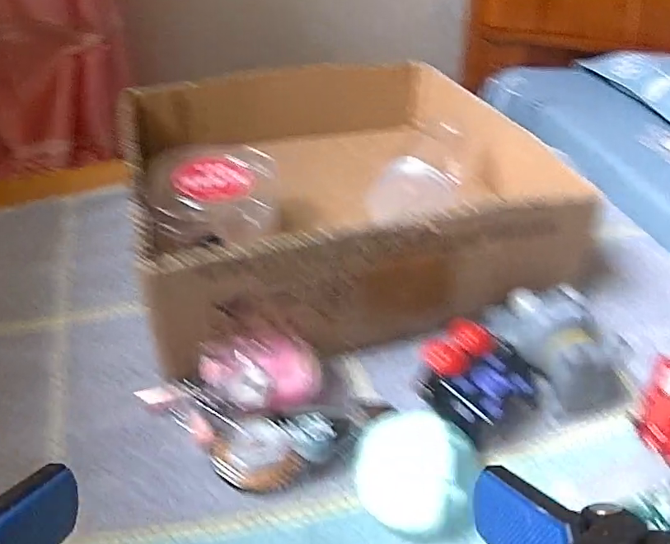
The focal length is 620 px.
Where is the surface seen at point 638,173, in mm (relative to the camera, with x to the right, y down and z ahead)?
(446, -150, 820)

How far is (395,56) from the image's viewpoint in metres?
1.286

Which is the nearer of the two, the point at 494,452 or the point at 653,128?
the point at 494,452

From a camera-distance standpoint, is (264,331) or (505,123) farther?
(505,123)

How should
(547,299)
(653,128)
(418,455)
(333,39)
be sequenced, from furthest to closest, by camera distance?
(333,39)
(653,128)
(547,299)
(418,455)

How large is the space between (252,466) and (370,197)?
0.233m

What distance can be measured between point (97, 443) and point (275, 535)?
0.322 ft

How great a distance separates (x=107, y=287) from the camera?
365 millimetres

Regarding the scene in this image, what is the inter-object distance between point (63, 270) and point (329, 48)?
990 millimetres

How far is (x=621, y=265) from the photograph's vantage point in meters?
0.418

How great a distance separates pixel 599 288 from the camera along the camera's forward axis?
394mm

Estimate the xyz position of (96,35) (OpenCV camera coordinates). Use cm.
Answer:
(-33.1, -34.7, 79.0)

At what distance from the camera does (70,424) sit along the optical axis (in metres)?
0.278

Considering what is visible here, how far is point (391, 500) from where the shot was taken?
0.238 meters

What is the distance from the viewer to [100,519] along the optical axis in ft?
0.779

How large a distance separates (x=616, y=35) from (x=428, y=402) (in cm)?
119.4

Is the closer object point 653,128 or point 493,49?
point 653,128

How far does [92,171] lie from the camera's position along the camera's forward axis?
0.488m

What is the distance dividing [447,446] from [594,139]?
0.790m

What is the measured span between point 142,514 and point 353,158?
33.2cm

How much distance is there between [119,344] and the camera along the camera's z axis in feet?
1.070

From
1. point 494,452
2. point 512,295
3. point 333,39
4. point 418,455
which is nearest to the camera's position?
point 418,455

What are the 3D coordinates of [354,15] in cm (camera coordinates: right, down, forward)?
(4.9, -53.5, 120.5)
